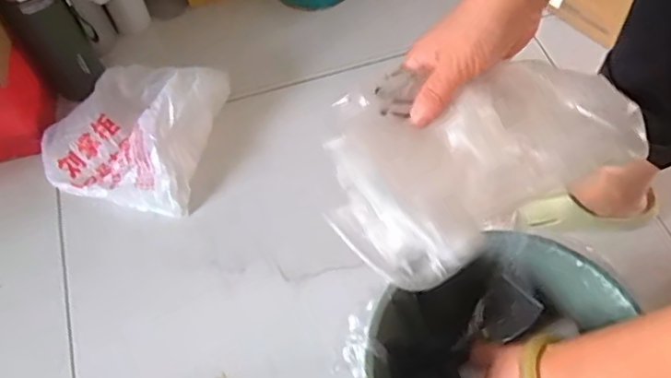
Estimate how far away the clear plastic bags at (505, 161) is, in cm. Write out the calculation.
Edge pixels: (341, 238), (602, 75)
Real size ≈ 21.1 cm
Size in the image = √((602 − 341)² + (238 − 75)²) = 308 px
Focal length ≈ 550 px
Depth = focal length × real size / size in the image = 550 × 21.1 / 308 = 37.7 cm
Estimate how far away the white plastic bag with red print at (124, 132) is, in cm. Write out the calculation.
Edge pixels: (41, 140), (207, 140)
Real size ≈ 24.5 cm
Size in the image = 207 − 41 = 166 px
Depth = focal length × real size / size in the image = 550 × 24.5 / 166 = 81.2 cm
